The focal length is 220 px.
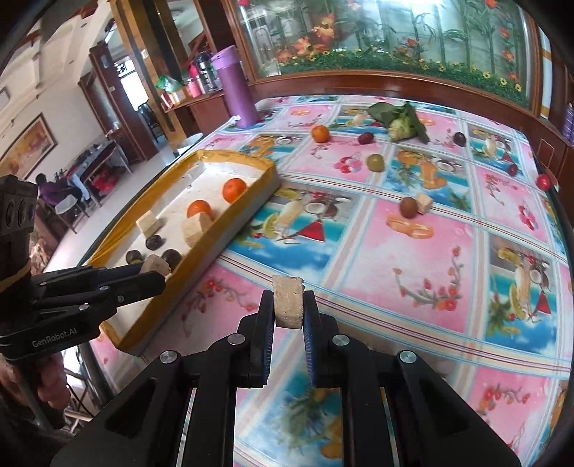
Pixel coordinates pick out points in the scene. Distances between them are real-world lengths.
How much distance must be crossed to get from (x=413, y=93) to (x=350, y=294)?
1.185 metres

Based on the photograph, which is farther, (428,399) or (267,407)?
(267,407)

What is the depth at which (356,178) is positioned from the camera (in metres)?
0.270

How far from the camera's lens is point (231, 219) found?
23.5 centimetres

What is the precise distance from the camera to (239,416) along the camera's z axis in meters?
0.129

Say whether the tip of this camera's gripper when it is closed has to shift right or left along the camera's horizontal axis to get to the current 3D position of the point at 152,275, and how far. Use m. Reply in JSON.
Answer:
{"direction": "left", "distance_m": 0.098}

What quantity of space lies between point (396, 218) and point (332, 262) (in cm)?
8.8

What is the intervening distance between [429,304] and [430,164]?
219 mm

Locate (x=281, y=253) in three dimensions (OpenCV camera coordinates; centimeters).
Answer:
(-0.4, 1.4, 22.4)

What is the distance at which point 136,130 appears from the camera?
2.733m

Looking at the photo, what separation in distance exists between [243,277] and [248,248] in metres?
0.037

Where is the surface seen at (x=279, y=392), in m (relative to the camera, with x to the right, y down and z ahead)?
(-0.004, 0.115, 0.139)

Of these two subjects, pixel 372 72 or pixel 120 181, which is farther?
pixel 120 181

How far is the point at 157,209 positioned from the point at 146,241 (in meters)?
0.081

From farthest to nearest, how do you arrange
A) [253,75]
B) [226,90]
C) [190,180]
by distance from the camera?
1. [253,75]
2. [226,90]
3. [190,180]

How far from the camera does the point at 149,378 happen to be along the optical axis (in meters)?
0.050

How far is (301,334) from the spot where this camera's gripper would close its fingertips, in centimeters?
5.6

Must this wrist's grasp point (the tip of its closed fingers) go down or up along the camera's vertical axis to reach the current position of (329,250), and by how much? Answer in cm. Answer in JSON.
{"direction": "up", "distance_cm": 2.6}

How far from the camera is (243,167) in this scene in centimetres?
31.8

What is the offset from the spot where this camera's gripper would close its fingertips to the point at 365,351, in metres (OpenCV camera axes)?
(0.027, 0.003, -0.062)

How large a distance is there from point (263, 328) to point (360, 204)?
19.9 cm

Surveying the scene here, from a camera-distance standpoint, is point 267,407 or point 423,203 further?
point 423,203

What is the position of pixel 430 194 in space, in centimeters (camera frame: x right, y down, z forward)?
(17.8, -5.5, 22.4)

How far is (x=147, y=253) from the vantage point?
276mm

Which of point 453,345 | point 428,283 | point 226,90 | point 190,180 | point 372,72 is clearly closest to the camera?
point 453,345

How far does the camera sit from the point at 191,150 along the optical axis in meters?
0.476

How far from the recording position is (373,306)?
0.546 feet
